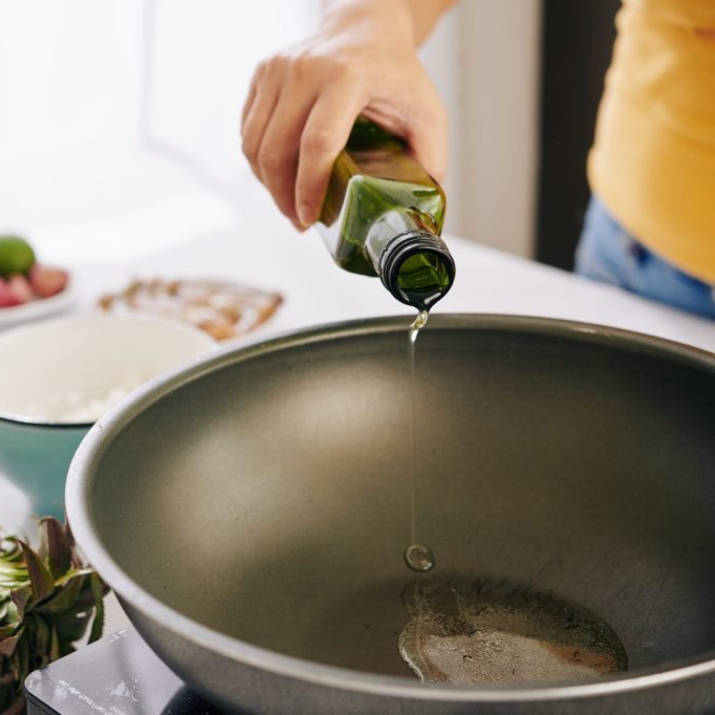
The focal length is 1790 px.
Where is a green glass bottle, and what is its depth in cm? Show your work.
Location: (387, 218)
Endpoints: (350, 132), (428, 308)
Apparent size = sqrt((428 - 350)**2 + (308 - 132)**2) = 193 px
Real size ~ 10.3 cm
Distance = focal length * real size / apparent size = 1790 * 10.3 / 193 = 95.5 cm
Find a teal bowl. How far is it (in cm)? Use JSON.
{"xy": [62, 390], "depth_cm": 120.7}
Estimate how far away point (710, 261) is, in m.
1.311
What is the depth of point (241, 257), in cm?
155.0
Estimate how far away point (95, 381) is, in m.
1.217
